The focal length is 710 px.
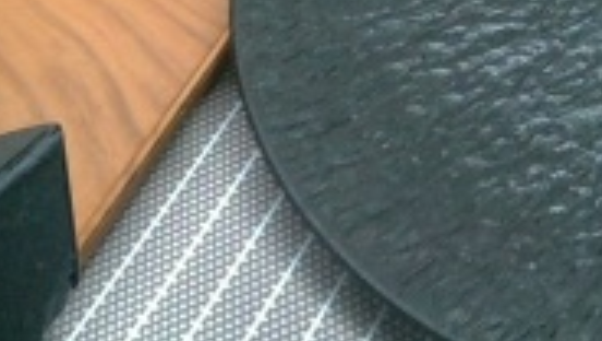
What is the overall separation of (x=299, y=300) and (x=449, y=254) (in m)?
0.042

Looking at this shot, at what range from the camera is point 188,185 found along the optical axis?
0.195 meters

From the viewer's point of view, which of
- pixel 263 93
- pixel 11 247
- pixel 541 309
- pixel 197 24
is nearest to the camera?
pixel 11 247

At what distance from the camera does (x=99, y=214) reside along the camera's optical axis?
0.599 feet

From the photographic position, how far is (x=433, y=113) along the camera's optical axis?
175 millimetres

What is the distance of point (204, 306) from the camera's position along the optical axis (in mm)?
183

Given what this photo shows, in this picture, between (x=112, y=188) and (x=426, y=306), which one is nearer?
(x=426, y=306)

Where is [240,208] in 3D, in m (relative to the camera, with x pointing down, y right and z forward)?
(0.010, -0.015, 0.191)

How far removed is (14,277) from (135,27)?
144mm

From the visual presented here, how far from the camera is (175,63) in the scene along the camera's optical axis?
0.678ft

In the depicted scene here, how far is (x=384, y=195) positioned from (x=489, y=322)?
1.44 inches

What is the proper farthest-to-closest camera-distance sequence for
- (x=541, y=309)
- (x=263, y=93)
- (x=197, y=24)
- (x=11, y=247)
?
1. (x=197, y=24)
2. (x=263, y=93)
3. (x=541, y=309)
4. (x=11, y=247)

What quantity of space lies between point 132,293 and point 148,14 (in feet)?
0.269

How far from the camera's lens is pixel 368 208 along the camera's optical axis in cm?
16.4

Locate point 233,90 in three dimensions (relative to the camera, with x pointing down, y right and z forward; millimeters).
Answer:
(-23, -19, 204)

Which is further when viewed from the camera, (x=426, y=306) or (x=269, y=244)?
(x=269, y=244)

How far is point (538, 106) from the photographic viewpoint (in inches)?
6.86

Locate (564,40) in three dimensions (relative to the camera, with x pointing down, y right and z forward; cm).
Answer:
(-3.4, 6.9, 18.0)

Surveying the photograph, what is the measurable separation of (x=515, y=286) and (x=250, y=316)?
0.213 ft

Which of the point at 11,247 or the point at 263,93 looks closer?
the point at 11,247

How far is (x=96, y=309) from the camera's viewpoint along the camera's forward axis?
0.186 metres

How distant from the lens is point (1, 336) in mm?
78

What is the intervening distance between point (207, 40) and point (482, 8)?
0.079 meters
